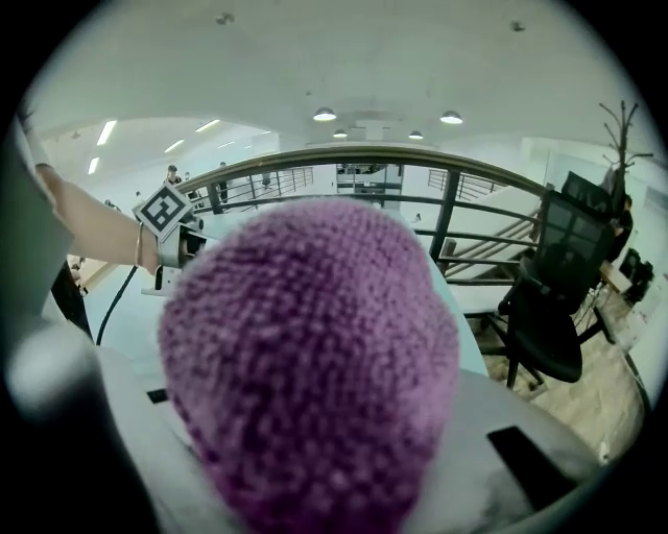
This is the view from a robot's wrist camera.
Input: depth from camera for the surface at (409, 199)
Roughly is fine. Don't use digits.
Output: seven hundred twenty-one millimetres
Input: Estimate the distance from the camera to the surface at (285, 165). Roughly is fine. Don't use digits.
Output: six hundred ninety-three millimetres
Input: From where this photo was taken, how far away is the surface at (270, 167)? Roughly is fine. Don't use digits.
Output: seven hundred three millimetres
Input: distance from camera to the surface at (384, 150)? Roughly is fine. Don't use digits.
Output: five hundred ninety-three millimetres
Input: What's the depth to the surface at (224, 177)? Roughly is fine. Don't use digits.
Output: seven hundred forty-six millimetres
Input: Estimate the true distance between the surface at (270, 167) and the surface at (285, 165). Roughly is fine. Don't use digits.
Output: eighty-three millimetres
